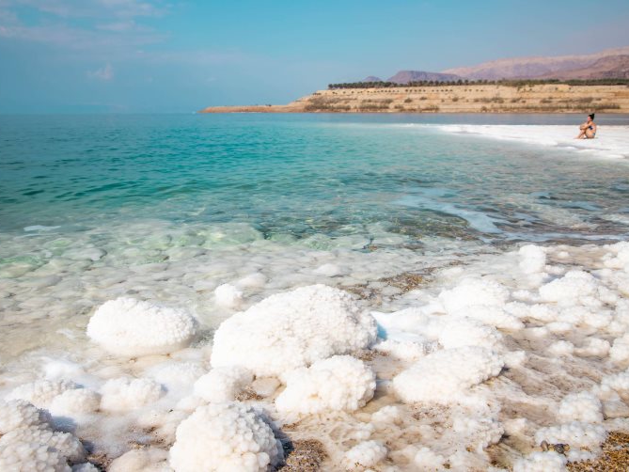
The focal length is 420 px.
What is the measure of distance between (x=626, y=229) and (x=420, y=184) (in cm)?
586

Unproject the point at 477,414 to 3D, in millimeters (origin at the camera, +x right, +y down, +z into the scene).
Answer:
(992, 1086, 2579)

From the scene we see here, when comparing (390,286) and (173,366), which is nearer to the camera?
(173,366)

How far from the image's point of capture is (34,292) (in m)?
5.12

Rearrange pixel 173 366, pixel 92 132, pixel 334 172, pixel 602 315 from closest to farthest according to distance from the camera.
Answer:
pixel 173 366 → pixel 602 315 → pixel 334 172 → pixel 92 132

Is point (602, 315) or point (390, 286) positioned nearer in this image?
point (602, 315)

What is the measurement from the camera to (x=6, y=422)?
234 cm

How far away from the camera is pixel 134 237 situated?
7592 mm

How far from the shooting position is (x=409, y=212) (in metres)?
9.17

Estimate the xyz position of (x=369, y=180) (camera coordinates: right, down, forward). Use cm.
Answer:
(178, -183, 1383)

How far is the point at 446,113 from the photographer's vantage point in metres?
79.4

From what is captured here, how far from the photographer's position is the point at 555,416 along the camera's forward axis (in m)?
2.58

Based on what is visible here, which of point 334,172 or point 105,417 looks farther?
point 334,172

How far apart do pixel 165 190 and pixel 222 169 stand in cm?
459

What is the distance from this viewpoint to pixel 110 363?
347 cm

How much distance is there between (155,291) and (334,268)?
2301mm

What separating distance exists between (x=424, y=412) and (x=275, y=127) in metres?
49.3

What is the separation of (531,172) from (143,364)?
1418 cm

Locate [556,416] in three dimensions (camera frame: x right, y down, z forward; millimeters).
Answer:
(1467, 1098, 2564)

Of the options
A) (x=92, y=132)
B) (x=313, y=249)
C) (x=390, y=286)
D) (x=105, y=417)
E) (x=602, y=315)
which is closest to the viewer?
(x=105, y=417)

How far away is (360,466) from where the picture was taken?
221cm

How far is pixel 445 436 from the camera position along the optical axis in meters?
2.41

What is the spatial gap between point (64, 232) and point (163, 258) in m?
2.89
